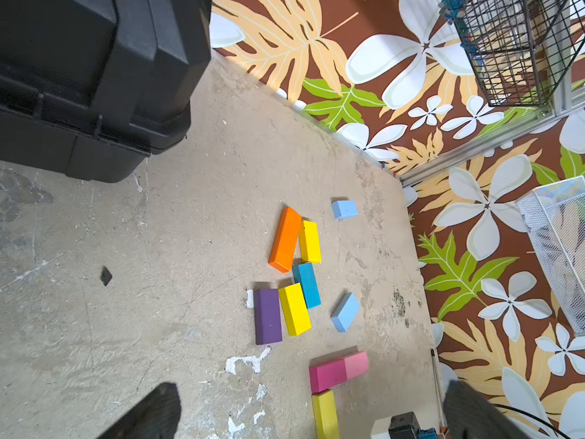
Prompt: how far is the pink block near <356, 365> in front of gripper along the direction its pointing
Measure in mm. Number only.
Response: 239

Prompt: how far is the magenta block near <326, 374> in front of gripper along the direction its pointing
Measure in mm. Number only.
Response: 198

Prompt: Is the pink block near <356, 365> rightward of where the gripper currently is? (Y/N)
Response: Y

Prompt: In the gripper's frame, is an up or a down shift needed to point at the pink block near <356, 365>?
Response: down

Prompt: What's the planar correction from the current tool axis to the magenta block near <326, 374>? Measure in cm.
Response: right by 1.3, down by 23.3

